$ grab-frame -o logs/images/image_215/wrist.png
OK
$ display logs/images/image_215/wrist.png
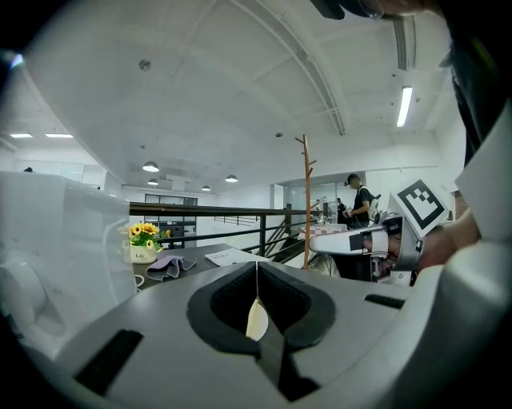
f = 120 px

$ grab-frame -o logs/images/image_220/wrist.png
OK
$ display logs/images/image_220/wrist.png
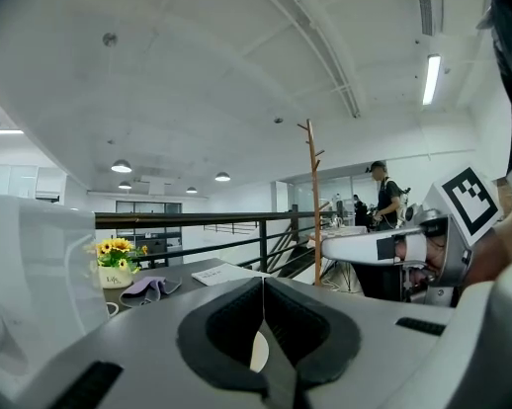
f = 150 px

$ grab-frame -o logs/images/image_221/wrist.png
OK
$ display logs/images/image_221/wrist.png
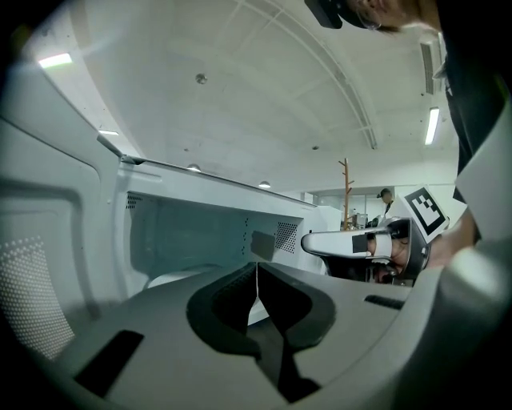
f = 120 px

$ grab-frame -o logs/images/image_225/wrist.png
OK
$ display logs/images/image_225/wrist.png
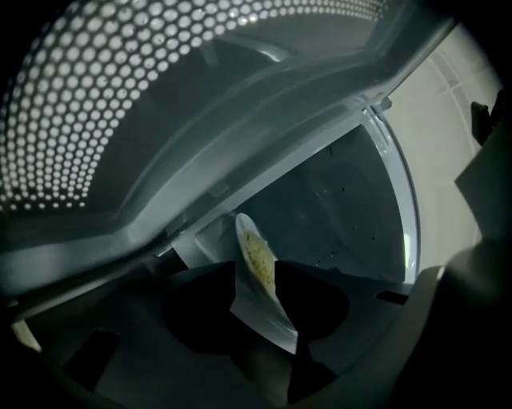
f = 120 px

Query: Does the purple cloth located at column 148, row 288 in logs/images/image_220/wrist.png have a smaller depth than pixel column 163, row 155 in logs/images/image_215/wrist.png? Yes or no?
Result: yes
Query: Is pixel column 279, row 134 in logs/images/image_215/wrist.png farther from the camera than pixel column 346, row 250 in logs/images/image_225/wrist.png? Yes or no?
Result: yes
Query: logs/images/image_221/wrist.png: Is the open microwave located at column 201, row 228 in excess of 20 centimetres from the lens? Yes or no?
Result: yes
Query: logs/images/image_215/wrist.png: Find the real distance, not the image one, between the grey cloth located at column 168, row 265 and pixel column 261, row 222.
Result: 103 centimetres
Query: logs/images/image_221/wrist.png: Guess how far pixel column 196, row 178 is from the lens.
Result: 12 centimetres
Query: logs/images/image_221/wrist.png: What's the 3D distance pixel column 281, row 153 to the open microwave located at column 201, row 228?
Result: 490 centimetres
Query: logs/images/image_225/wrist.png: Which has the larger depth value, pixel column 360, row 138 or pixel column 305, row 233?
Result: pixel column 305, row 233
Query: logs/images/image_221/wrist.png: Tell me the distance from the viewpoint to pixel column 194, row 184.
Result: 12 centimetres
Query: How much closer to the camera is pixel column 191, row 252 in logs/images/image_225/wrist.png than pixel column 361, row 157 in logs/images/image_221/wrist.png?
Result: 302 centimetres
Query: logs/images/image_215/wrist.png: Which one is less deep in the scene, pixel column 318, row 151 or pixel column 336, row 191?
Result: pixel column 318, row 151
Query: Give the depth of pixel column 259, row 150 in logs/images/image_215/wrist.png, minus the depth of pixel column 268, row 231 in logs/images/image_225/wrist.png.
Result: 431 centimetres
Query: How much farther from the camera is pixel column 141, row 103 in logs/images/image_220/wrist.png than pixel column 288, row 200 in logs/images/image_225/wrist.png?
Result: 224 centimetres
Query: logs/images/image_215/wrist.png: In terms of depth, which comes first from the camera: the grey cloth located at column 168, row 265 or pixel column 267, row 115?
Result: the grey cloth located at column 168, row 265
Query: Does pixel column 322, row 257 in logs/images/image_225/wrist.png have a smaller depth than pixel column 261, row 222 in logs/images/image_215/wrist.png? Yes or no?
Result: yes
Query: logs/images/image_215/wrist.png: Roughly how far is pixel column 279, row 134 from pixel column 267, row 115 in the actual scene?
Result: 77 centimetres
